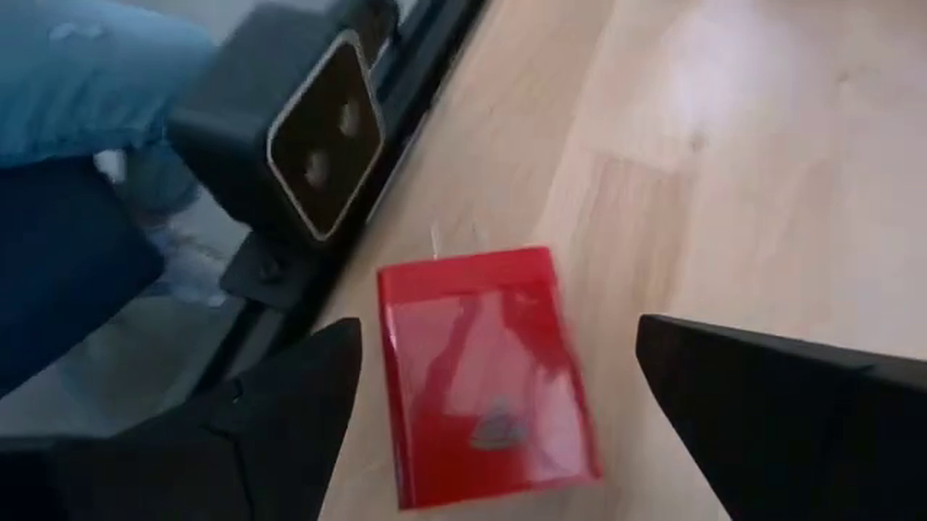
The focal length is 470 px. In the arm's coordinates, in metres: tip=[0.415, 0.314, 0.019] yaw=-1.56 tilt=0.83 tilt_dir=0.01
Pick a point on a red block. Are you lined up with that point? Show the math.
Red block: pixel (485, 372)
Going straight down, the gripper lands at: (506, 343)
Gap right in the image ≈ -0.005 m
Gap up in the image ≈ -0.007 m
Image right, in the arm's axes = (cos(yaw), sin(yaw)) = (cos(-1.56), sin(-1.56)) = (0.011, -1.000)
Image up, in the arm's axes = (-sin(yaw), cos(yaw)) = (1.000, 0.011)
Move = gap right × image right + gap up × image up = -0.005 × (0.011, -1.000) + (-0.007) × (1.000, 0.011) = (-0.007, 0.005) m
Target = tip + move = (0.415, 0.314) + (-0.007, 0.005) = (0.408, 0.319) m
Length of the move = √((-0.007)² + 0.005²) = 0.009 m
Lined up (within 0.02 m)? 0.009 < 0.02, so yes
